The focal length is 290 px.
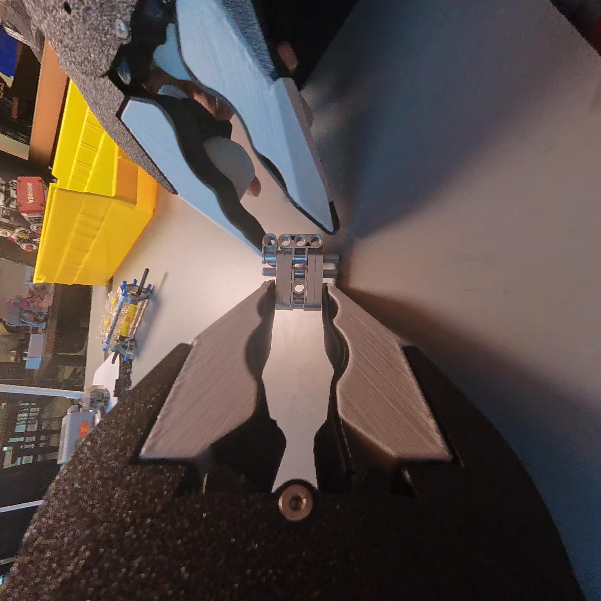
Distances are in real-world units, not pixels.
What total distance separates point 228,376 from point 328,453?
8.3 centimetres

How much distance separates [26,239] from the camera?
0.566 meters

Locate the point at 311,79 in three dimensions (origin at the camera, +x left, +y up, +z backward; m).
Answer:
(-0.007, 0.145, -0.203)

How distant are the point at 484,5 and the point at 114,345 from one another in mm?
424

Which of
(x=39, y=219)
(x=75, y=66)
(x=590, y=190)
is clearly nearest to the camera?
(x=590, y=190)

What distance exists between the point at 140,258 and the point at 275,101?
1.261ft

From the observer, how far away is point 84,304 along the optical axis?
202.0 centimetres

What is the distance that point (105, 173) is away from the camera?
0.556 meters

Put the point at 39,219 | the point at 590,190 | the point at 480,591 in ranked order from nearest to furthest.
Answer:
1. the point at 480,591
2. the point at 590,190
3. the point at 39,219

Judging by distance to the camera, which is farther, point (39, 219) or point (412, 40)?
point (39, 219)

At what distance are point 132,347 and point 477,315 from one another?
39.3 centimetres

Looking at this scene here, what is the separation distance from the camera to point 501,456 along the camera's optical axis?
6.2 cm

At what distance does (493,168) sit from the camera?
110mm

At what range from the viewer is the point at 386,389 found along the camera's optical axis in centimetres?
7.8

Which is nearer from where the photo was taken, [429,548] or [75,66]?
[429,548]

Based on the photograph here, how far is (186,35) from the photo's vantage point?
0.117 m

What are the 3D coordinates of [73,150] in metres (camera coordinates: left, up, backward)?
(0.388, 0.254, -0.517)

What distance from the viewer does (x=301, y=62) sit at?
0.655ft

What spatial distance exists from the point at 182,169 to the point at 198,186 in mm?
11

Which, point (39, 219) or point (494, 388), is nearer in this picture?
point (494, 388)

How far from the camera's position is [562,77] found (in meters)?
0.100

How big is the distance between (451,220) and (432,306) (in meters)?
0.035

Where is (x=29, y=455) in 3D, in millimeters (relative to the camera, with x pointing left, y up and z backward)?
(2748, -1580, -2857)
